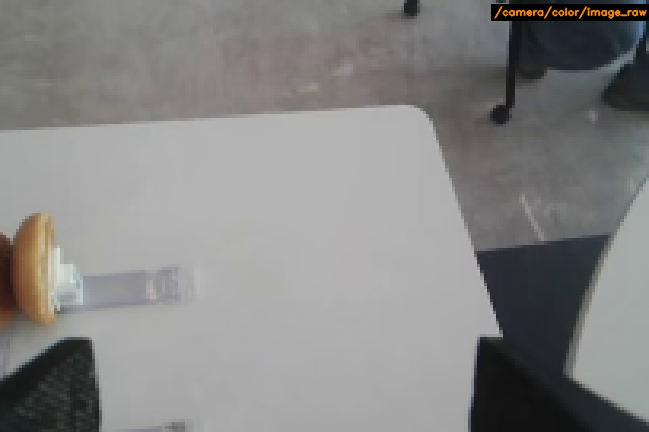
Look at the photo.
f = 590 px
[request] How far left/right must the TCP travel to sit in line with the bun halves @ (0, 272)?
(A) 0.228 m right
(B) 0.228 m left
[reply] B
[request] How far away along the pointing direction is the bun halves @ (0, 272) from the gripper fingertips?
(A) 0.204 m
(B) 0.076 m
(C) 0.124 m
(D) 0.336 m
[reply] D
